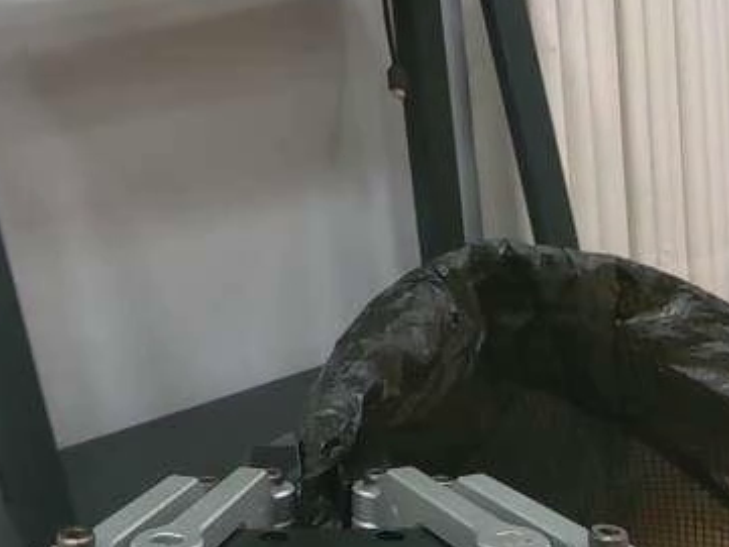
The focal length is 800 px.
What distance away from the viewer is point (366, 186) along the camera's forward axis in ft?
3.33

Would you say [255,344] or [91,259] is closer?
[91,259]

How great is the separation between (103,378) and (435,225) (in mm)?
423

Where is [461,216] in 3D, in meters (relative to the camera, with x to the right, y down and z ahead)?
(0.111, -0.066, 0.952)

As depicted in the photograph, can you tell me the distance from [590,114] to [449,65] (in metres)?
0.18

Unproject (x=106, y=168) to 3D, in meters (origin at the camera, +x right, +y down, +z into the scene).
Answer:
(-0.284, -0.115, 0.850)

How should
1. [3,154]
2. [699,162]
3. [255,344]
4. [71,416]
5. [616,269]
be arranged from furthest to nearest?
1. [699,162]
2. [255,344]
3. [71,416]
4. [3,154]
5. [616,269]

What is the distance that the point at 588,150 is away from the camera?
0.97 meters

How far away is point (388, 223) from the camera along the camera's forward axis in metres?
1.04

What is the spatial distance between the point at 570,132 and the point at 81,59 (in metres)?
0.56

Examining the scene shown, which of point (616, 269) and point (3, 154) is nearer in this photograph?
point (616, 269)

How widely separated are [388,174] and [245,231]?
8.13 inches

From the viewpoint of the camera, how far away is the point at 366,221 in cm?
102.3

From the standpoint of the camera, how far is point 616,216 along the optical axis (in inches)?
40.00

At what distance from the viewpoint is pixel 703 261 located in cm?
110.6

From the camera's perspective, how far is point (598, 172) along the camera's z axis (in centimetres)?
98.6

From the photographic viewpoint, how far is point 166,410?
0.93 metres

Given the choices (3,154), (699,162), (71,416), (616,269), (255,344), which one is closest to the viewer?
(616,269)

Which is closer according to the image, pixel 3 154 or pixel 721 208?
pixel 3 154

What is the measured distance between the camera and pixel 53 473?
0.55 metres

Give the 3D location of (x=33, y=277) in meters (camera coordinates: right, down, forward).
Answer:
(-0.359, 0.005, 0.828)

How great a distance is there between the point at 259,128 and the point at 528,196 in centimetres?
32.9

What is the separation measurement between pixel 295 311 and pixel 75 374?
27.8 centimetres
